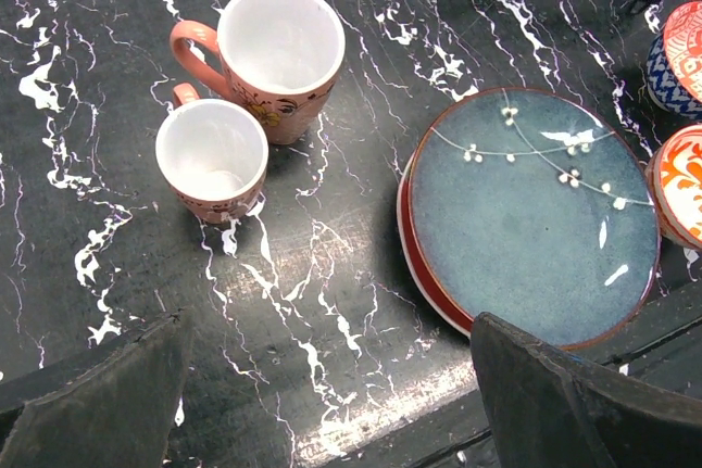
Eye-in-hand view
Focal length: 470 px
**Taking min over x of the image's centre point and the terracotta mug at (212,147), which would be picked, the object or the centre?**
The object

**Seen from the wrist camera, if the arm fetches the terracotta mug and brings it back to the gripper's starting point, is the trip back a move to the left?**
No

